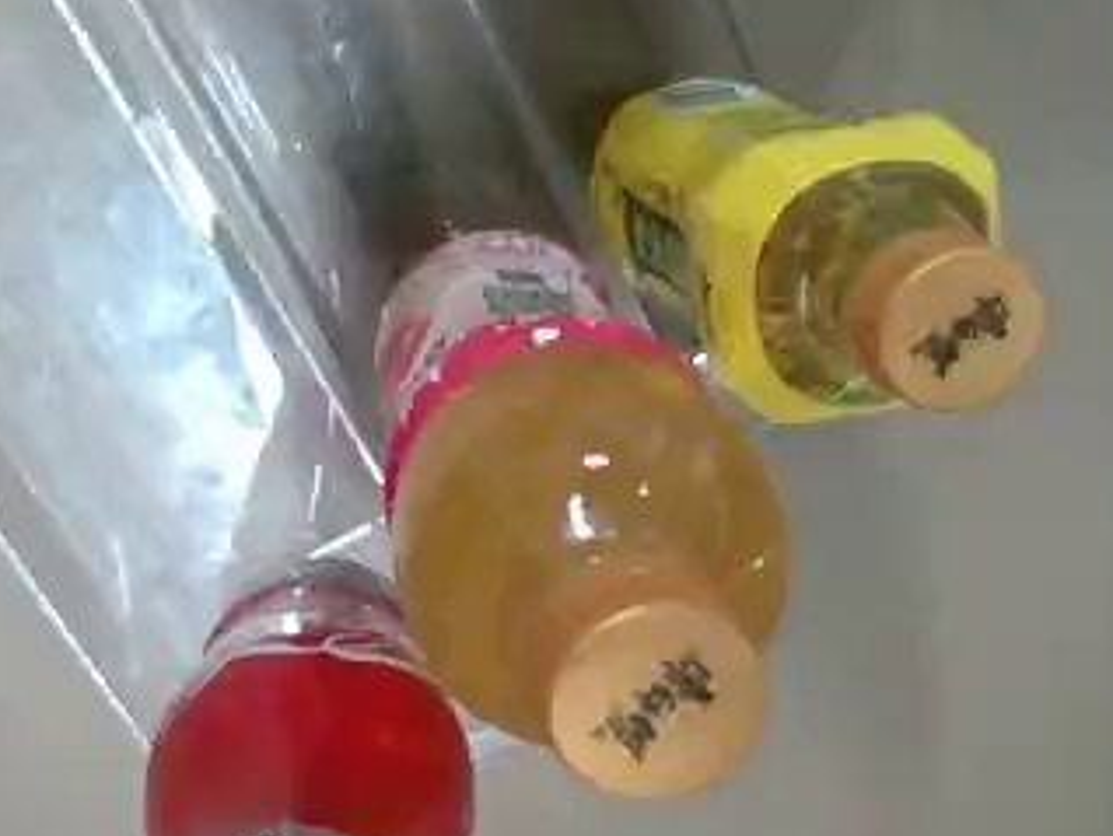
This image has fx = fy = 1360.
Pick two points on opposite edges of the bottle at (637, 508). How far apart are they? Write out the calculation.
Physical size: about 6.3 cm
Opposite edges: (394, 526), (774, 499)
Size in the image = sqrt((774 - 394)^2 + (526 - 499)^2) = 381 px
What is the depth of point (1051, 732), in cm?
51.0
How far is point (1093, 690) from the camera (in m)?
0.503
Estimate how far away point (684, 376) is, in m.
0.244
